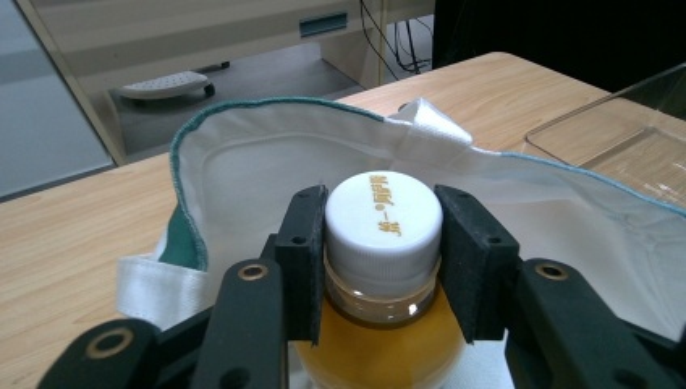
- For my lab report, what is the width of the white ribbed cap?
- Approximately 3 centimeters.
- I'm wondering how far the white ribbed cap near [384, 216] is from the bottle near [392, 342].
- Approximately 3 centimeters.
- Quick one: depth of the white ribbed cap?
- Approximately 9 centimeters.
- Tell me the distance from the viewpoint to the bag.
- Approximately 16 centimeters.
